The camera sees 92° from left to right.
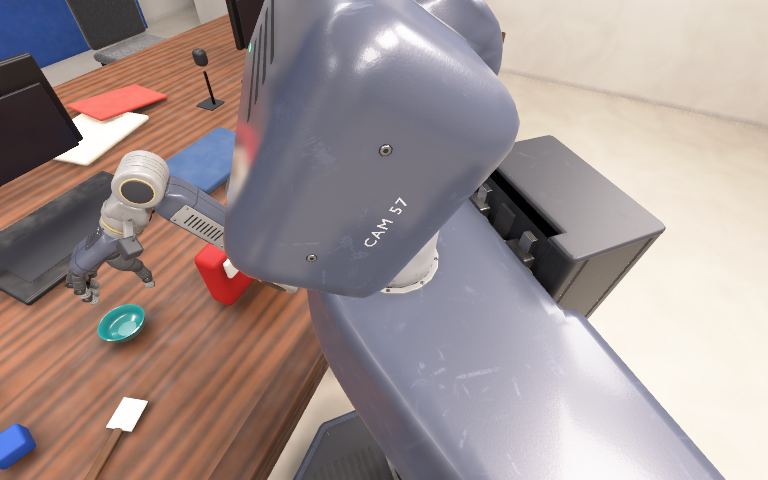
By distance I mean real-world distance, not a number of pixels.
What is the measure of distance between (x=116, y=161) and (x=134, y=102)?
1.151ft

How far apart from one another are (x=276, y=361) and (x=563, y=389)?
0.69 metres

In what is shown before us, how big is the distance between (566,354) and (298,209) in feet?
0.65

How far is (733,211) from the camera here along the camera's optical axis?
7.892 ft

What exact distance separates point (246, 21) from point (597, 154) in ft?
8.26

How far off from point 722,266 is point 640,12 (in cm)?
220.1

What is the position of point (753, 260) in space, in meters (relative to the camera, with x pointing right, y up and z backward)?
(2.105, -0.117, -2.118)

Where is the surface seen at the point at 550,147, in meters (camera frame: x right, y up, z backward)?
(0.149, 0.083, -0.334)

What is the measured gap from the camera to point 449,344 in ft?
0.75

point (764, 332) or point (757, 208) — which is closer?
point (764, 332)

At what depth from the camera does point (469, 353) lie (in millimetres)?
226

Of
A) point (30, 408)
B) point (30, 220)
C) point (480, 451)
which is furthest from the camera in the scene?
point (30, 220)

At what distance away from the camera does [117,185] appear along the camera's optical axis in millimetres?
520

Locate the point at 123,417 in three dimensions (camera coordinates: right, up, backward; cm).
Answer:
(-49.1, -33.5, -70.1)

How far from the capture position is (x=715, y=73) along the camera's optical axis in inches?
121.17

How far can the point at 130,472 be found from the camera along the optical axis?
650 mm

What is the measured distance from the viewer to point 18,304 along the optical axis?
33.88 inches

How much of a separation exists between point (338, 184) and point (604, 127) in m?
3.60

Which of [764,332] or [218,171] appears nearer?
[218,171]

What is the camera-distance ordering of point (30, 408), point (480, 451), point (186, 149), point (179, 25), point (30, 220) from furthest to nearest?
point (179, 25)
point (186, 149)
point (30, 220)
point (30, 408)
point (480, 451)

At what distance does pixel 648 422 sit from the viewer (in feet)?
0.67

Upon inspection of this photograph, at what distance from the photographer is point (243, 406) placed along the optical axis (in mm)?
733
